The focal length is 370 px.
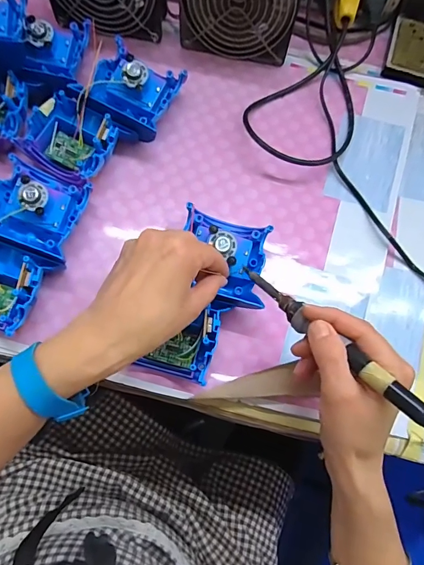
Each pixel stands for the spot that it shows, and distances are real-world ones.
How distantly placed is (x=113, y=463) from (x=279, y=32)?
1.744 ft

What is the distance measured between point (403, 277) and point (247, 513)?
36.6 cm

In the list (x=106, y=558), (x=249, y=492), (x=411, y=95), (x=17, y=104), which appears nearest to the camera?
(x=106, y=558)

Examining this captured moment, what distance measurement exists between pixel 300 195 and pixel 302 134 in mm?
75

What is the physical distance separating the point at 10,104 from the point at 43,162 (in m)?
0.06

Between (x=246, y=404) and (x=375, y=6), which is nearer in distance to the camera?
(x=246, y=404)

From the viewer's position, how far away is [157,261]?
25.6 centimetres

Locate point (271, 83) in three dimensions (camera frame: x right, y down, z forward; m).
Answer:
(0.066, -0.219, 0.452)

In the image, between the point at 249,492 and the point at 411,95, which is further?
the point at 249,492

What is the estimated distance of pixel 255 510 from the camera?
0.49 metres

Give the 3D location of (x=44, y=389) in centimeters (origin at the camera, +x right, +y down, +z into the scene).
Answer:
(-10.8, 6.9, 23.1)

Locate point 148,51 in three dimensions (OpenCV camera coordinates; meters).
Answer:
(-0.073, -0.256, 0.458)

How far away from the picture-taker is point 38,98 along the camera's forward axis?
0.40 m

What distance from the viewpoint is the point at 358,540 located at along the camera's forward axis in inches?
10.14

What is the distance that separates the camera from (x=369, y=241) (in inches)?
15.37

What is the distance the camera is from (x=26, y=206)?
0.34 metres

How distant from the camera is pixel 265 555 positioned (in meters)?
0.46

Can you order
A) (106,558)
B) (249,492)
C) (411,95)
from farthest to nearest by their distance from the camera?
(249,492)
(411,95)
(106,558)

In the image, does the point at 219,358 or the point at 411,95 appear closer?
the point at 219,358

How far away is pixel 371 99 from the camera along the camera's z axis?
1.484 feet

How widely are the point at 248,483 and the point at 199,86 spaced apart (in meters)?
0.51

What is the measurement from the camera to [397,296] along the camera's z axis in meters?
0.38

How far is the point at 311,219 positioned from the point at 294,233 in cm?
2.4
